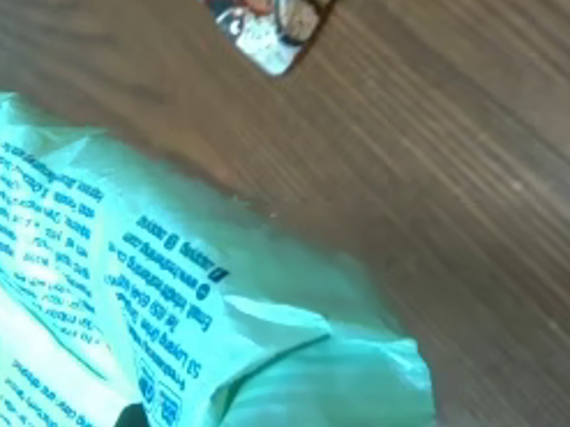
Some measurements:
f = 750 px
| estimated 3D distance, the spot at x=351, y=201 to the spot at x=437, y=303 | 49 mm |
| estimated 3D distance, the spot at x=298, y=215 to the spot at x=527, y=10 | 112 mm |
| estimated 3D distance, the spot at x=492, y=220 to the spot at x=12, y=15 | 290 mm |
| camera range to the spot at x=527, y=10 | 256 mm |
| depth to the spot at x=351, y=201 | 287 mm |
| the spot at x=298, y=215 depth from viewpoint | 298 mm |
| distance from camera to the spot at x=171, y=61 | 340 mm |
